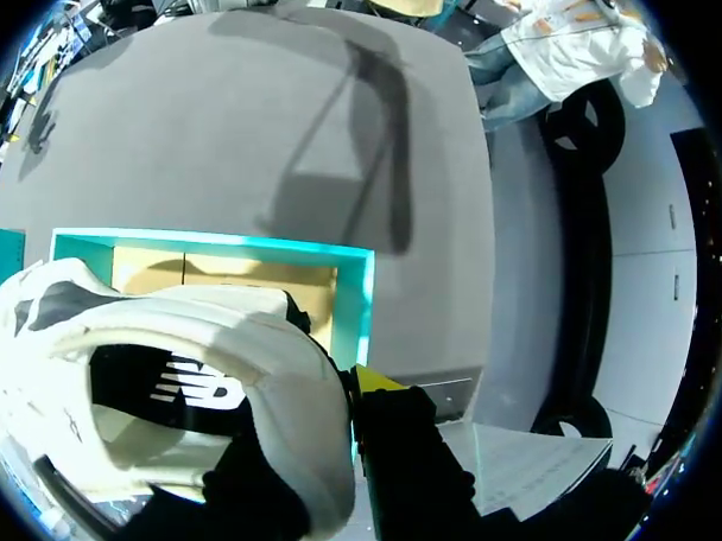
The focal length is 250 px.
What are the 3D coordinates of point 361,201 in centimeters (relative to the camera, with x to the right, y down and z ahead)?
(0.1, -9.9, 34.9)

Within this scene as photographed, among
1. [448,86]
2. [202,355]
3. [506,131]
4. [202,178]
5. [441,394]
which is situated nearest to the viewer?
[202,355]

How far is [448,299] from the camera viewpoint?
38.0cm

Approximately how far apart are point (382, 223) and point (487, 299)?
23.0 cm

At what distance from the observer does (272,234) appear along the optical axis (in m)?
0.316

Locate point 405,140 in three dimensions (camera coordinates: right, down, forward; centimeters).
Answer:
(7.5, -21.4, 37.2)

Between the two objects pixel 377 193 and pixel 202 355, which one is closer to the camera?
pixel 202 355

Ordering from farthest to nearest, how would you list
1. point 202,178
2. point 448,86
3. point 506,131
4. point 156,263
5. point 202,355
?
point 506,131 > point 448,86 > point 202,178 > point 156,263 > point 202,355

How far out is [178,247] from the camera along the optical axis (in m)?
0.212

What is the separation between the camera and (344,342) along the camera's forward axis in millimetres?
247

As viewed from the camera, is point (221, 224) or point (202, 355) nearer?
point (202, 355)

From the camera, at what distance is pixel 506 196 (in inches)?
57.79

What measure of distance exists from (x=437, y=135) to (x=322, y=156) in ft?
0.703

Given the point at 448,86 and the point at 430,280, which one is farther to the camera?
the point at 448,86

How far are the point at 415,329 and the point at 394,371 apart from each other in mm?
71

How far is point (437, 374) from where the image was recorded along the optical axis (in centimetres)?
37.4

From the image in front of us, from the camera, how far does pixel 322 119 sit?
1.109 feet

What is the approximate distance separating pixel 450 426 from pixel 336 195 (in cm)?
43.5

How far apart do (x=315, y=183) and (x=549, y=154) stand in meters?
2.499

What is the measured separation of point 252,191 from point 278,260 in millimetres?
115

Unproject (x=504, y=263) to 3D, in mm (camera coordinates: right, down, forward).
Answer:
(924, -45, 1437)

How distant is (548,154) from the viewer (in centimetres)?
168.4

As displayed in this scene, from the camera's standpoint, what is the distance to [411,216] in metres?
0.368
